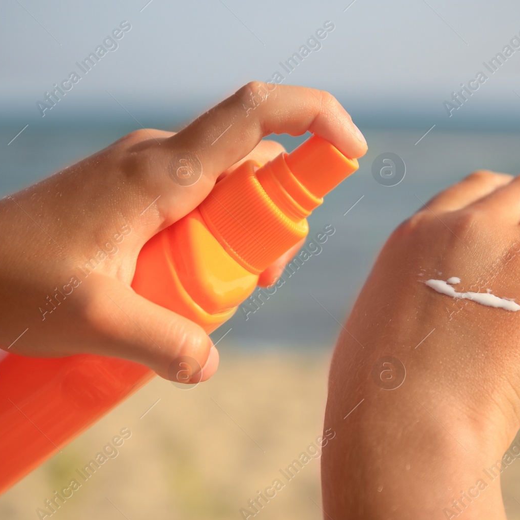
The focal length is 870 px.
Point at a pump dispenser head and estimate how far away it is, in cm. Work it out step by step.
Pixel: (272, 202)
Edge pixels: (220, 241), (339, 151)
Apparent span = sqrt((339 - 220)^2 + (241 - 151)^2) = 149 px
Physical span ≈ 4.2 cm
Depth = focal length * physical span / apparent span = 870 * 4.2 / 149 = 24.5 cm
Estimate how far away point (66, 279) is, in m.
0.23
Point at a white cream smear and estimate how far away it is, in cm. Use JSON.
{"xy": [472, 295], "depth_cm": 28.5}
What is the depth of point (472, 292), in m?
0.29
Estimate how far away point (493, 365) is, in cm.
27.0
